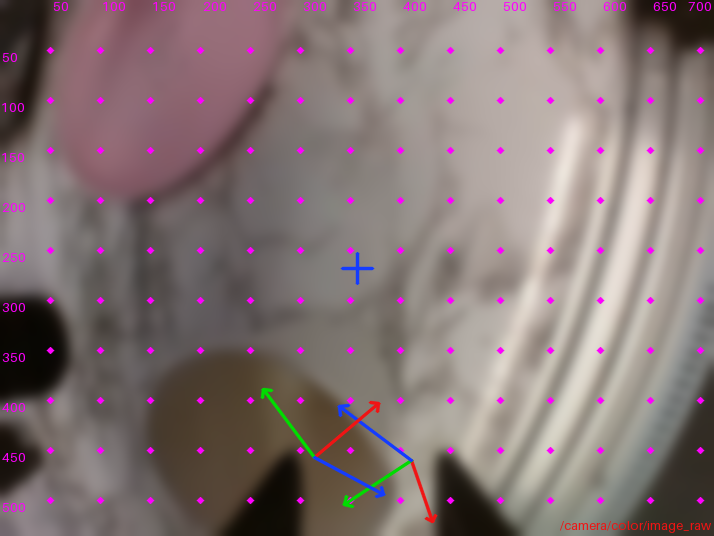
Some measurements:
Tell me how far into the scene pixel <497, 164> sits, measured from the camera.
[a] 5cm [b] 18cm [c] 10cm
b
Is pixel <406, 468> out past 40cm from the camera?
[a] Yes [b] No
b
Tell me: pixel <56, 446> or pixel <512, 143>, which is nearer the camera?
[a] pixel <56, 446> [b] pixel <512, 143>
b
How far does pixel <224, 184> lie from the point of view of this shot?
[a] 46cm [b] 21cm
b
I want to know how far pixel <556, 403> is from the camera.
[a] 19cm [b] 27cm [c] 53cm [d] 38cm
a
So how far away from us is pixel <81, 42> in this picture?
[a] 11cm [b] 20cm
b
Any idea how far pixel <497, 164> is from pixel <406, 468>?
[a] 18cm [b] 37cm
a
